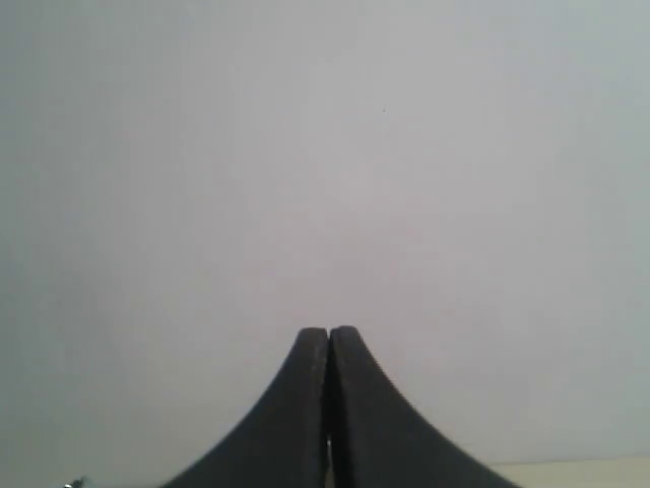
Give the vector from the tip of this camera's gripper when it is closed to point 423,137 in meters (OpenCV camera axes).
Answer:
(0.127, -0.147, 0.524)

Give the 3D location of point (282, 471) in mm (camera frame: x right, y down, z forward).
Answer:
(-5, 31, 63)

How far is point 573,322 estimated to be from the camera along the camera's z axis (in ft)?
2.14

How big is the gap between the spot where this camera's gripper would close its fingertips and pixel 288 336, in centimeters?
63.4

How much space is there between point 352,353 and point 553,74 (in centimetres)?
60.2

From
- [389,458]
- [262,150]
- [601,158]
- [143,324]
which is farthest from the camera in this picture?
[143,324]

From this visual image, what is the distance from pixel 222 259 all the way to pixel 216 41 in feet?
0.99

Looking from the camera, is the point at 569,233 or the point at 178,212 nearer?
the point at 569,233

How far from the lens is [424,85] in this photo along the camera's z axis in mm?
632

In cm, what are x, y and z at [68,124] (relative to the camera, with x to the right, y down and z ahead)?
(-37.2, -14.8, 73.8)

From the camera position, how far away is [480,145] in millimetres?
632

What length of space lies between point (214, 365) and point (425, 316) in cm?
33.0

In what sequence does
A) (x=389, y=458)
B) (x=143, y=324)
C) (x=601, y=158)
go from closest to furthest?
1. (x=389, y=458)
2. (x=601, y=158)
3. (x=143, y=324)

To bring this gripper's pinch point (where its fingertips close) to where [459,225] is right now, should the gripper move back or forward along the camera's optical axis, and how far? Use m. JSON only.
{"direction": "forward", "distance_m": 0.538}

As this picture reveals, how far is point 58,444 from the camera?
0.86 m

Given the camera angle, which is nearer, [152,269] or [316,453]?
[316,453]

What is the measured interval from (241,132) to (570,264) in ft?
1.52

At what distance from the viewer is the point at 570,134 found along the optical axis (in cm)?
60.8

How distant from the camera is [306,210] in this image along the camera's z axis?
0.70 meters

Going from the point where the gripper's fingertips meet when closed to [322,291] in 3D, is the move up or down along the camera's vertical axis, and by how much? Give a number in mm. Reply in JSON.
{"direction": "down", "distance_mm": 60}

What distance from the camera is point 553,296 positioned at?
652mm

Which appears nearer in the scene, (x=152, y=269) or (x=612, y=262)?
(x=612, y=262)

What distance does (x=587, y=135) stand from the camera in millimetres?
604

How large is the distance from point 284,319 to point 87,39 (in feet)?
1.58

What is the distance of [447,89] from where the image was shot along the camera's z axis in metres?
0.63

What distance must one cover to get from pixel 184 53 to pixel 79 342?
1.588ft

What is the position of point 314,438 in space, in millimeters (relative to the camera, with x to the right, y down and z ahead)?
(-1, 31, 73)
